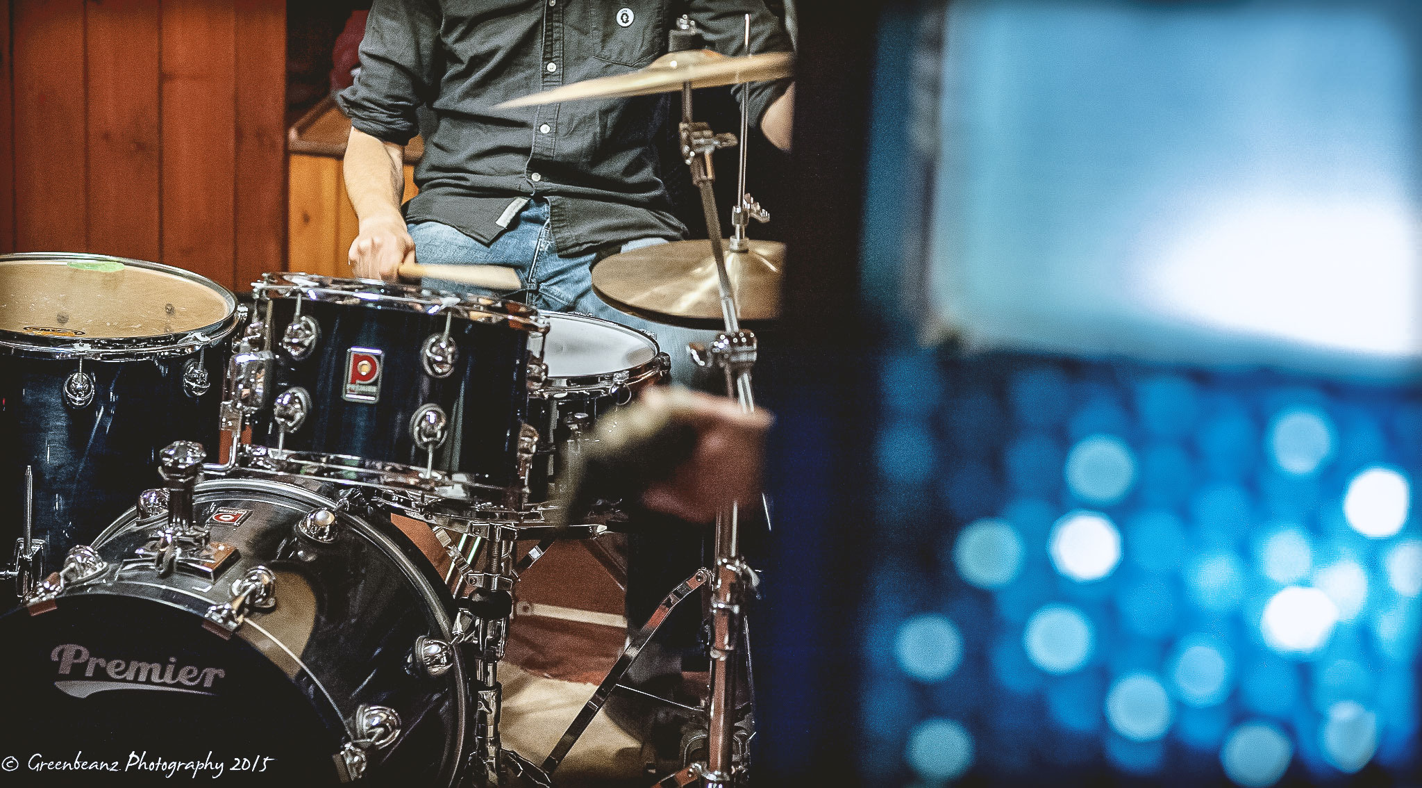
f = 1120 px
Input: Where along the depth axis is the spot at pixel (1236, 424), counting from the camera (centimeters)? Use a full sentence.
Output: Along the camera's viewing axis, the spot at pixel (1236, 424) is 69.9 cm out.
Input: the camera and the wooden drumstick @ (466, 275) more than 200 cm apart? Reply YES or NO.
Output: NO
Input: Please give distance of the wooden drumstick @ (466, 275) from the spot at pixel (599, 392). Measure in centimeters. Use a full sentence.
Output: The spot at pixel (599, 392) lies at a distance from the wooden drumstick @ (466, 275) of about 32.8 cm.
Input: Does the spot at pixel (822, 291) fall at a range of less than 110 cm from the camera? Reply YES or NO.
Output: YES
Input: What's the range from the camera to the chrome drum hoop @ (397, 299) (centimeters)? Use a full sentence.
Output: Measured from the camera, the chrome drum hoop @ (397, 299) is 107.6 cm away.
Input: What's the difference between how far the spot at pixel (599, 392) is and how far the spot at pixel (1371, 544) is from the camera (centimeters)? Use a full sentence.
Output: The spot at pixel (599, 392) sits deeper in the scene than the spot at pixel (1371, 544), by 49.1 cm.
